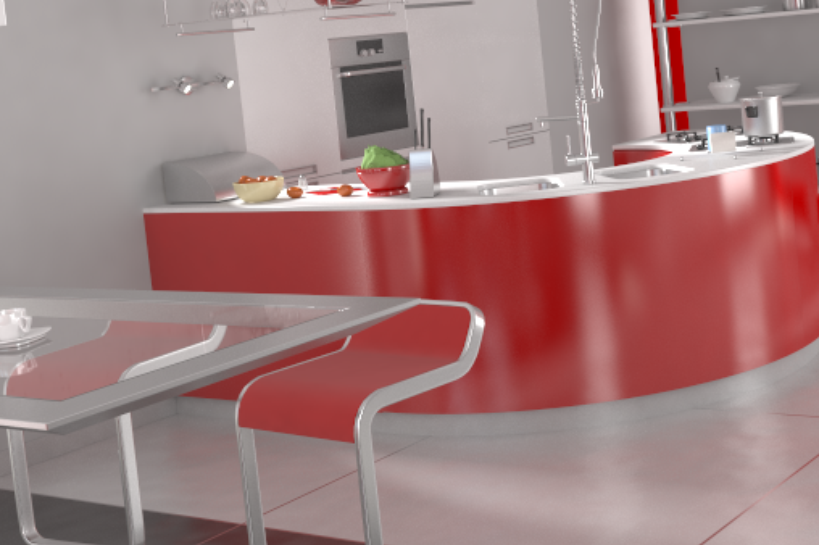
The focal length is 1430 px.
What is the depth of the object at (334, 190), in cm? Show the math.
Endpoints: (304, 190), (357, 190)
Real span: about 22.1 cm
Span in pixels = 357 - 304 = 53 px
Distance from the camera = focal length * real span / span in pixels = 1430 * 22.1 / 53 = 596.3 cm
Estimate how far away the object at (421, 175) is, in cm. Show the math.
Endpoints: (423, 147), (423, 198)
Real span: about 19.3 cm
Span in pixels = 198 - 147 = 51 px
Distance from the camera = focal length * real span / span in pixels = 1430 * 19.3 / 51 = 541.2 cm
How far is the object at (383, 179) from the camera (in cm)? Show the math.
Endpoints: (358, 179), (409, 175)
Real span: about 20.0 cm
Span in pixels = sqrt((409 - 358)^2 + (179 - 175)^2) = 51 px
Distance from the camera = focal length * real span / span in pixels = 1430 * 20.0 / 51 = 560.8 cm
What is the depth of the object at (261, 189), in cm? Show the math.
Endpoints: (233, 187), (284, 187)
Real span: about 20.7 cm
Span in pixels = 284 - 233 = 51 px
Distance from the camera = focal length * real span / span in pixels = 1430 * 20.7 / 51 = 580.4 cm
